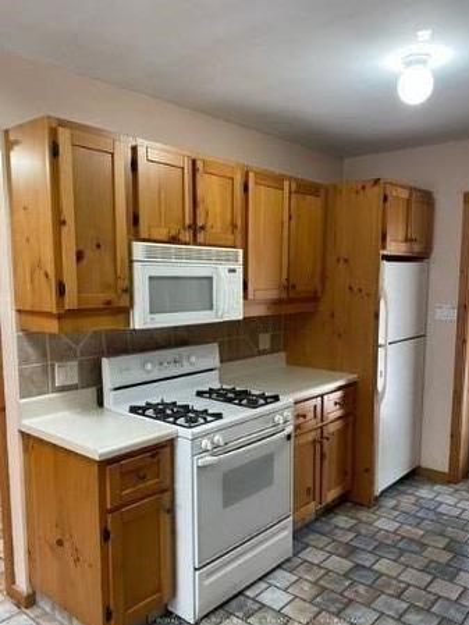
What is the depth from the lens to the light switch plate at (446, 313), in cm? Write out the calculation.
Edge pixels: (434, 313), (456, 313)
Real span parallel to the image plane ~ 16.6 cm
Span in the image = 456 - 434 = 22 px
Focal length ~ 520 px
Distance from the camera = focal length * real span / span in the image = 520 * 16.6 / 22 = 392.4 cm
